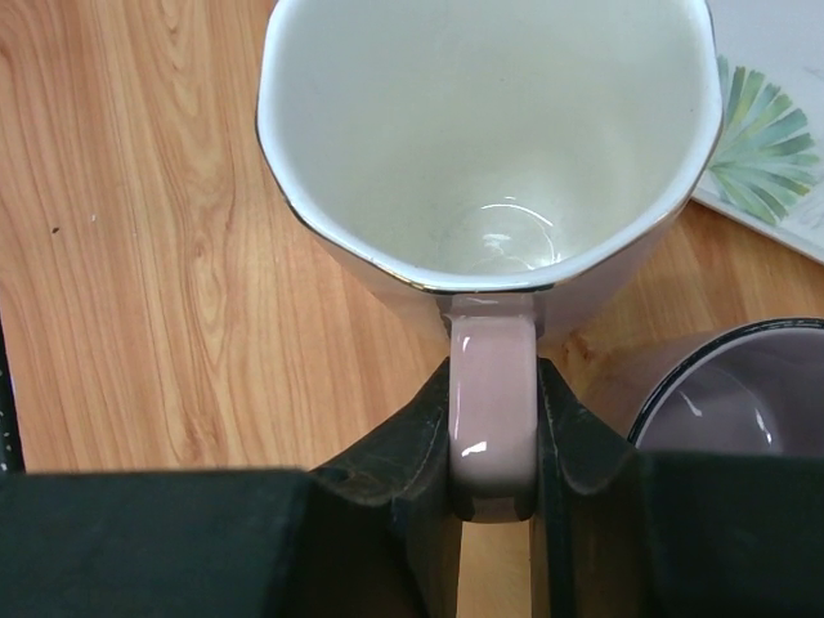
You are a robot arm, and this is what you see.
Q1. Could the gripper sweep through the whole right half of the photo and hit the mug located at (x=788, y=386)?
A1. Yes.

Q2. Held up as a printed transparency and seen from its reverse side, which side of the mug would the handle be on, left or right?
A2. Right.

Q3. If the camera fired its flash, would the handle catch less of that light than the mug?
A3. No.

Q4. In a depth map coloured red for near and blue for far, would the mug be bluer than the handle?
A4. Yes.

